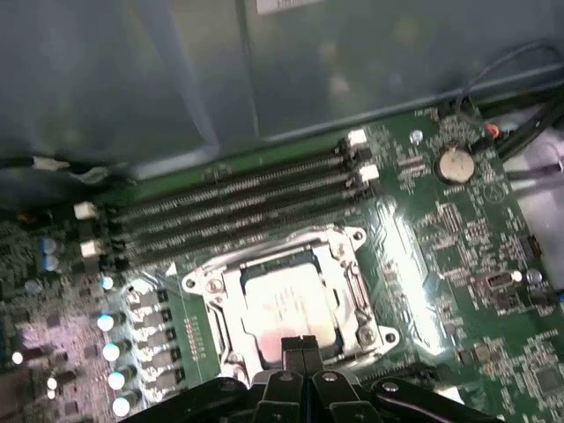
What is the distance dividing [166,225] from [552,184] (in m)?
0.236

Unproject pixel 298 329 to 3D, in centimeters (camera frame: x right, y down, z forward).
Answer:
(0.9, 5.8, 17.6)

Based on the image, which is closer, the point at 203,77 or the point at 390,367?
the point at 203,77

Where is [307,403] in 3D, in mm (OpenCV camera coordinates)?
(9, 59, 109)

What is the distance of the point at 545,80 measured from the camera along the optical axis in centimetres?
22.4

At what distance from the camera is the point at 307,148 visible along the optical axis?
0.201 metres

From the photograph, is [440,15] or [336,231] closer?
[440,15]

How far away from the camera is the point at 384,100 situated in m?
0.192

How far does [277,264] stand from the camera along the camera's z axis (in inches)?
7.25

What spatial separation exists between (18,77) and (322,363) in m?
0.136

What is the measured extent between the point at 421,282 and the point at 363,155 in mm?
76

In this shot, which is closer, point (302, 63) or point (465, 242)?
point (302, 63)

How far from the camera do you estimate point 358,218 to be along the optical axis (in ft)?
0.643

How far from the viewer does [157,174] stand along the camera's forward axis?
19.7 centimetres

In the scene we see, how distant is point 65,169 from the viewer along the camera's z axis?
0.164m

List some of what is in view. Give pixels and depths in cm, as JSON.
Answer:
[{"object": "cpu cover", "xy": [348, 282], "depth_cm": 18.3}, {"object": "green motherboard", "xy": [458, 256], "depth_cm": 19.3}, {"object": "round coin battery", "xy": [456, 164], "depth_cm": 19.7}]

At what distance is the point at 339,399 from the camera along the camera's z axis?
97mm

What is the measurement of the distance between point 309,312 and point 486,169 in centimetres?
13.3
